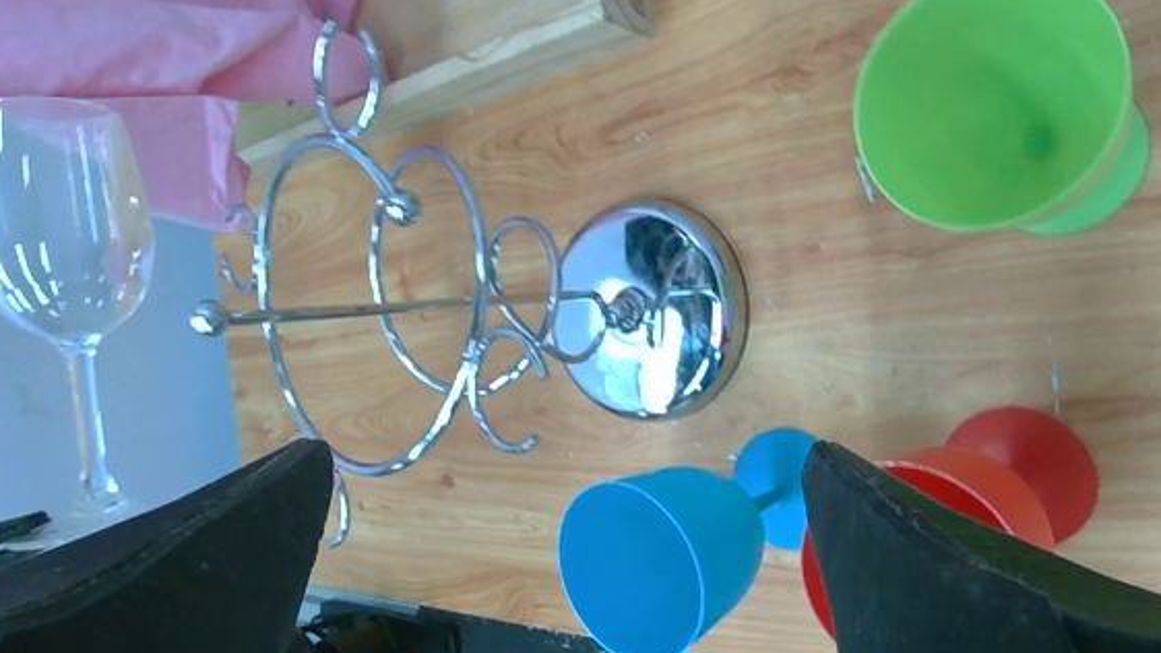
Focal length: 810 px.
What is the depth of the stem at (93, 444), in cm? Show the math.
Actual size ≈ 6.8 cm
Edge pixels: (80, 348), (103, 508)
Apparent size = √((103 - 80)² + (508 - 348)²) = 162 px
Distance = focal length · actual size / apparent size = 810 · 6.8 / 162 = 34.0 cm
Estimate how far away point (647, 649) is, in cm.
36.8
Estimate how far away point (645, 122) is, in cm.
53.1
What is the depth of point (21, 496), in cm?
79.0
